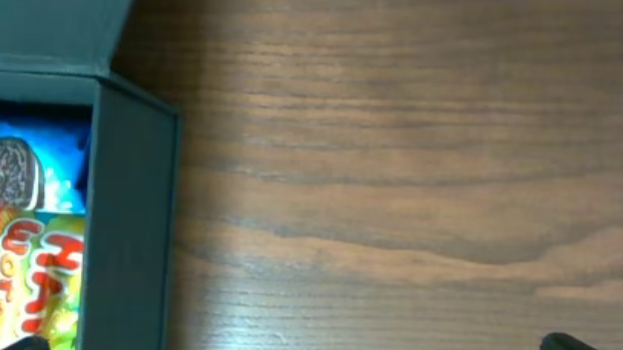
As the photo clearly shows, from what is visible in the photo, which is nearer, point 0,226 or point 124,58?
point 0,226

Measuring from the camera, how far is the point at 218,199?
24.4 cm

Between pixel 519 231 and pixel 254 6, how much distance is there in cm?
16.6

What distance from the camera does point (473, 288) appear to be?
0.236 m

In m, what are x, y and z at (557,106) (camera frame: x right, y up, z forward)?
(0.114, 0.032, 0.236)

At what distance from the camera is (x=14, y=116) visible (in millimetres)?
211

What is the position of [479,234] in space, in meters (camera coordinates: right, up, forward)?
(0.079, -0.028, 0.236)

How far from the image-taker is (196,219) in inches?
9.61

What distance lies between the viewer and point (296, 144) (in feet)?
0.796

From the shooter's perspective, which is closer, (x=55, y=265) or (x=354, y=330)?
(x=55, y=265)

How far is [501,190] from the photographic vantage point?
0.775ft

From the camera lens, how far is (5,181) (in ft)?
0.670

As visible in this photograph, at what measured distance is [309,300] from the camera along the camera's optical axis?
0.240 metres

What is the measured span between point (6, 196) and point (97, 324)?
3.08 inches

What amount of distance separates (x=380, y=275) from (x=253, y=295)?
6.3cm

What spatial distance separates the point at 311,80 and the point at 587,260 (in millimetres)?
154

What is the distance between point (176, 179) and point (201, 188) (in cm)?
1.3

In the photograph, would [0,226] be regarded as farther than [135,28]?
No

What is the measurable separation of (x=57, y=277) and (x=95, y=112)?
9.3 centimetres

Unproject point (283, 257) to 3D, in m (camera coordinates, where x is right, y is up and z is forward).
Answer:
(-0.014, -0.040, 0.241)

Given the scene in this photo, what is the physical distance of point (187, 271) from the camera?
24.4 cm
